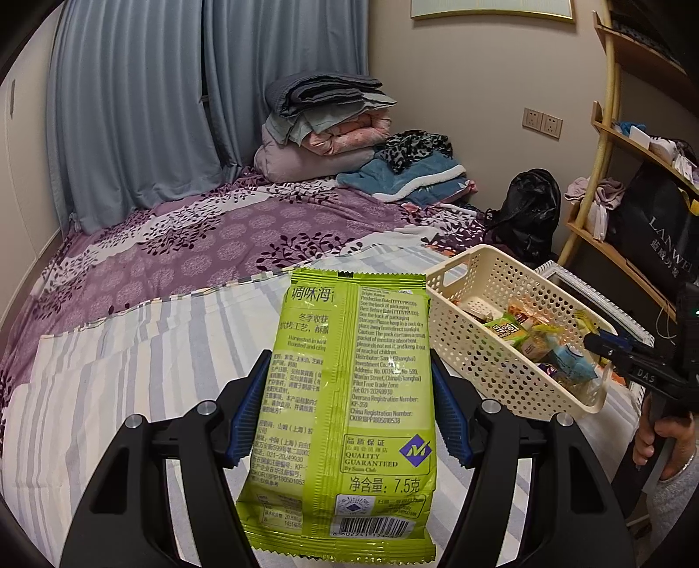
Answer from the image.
### Check which of point x=365, y=80 and point x=387, y=256 is farther from the camera.
point x=365, y=80

### How much distance separates the camera from point x=134, y=242 (mm)? Leave out the unit.
780

### How far does point x=261, y=292 sit from point x=129, y=398 (mm)? Leave out the unit.
327

### Please report the distance between the lens and point x=477, y=253. Answer in mm. Leave out the unit.
407

### Which is closer to where the photo was taken from, point x=261, y=292 or point x=129, y=398?
point x=129, y=398

### Guess how far point x=235, y=181 is from the lens. Answer in mm. Leave out the unit.
1205

